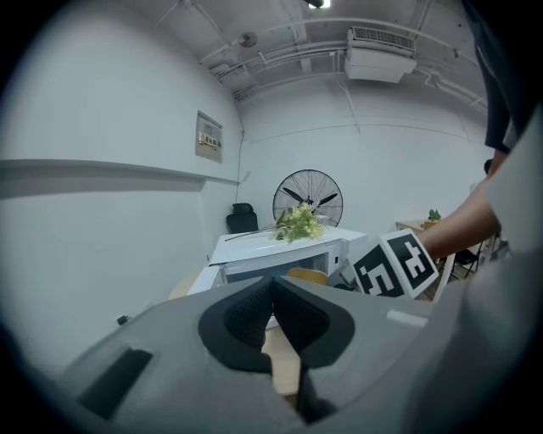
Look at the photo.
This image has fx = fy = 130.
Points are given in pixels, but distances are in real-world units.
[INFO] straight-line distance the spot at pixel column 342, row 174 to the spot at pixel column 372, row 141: 27.3 inches
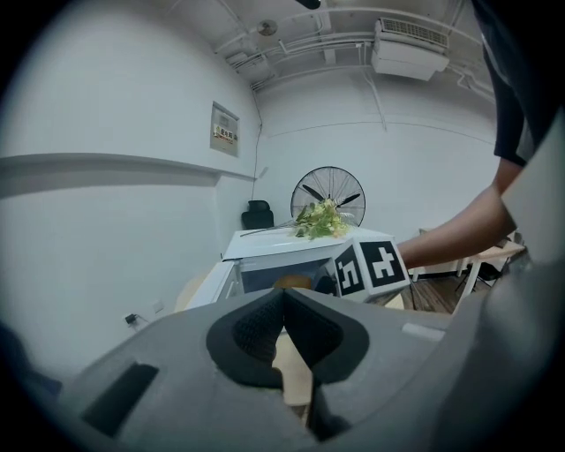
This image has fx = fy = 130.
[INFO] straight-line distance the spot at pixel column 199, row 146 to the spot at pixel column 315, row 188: 45.1 inches
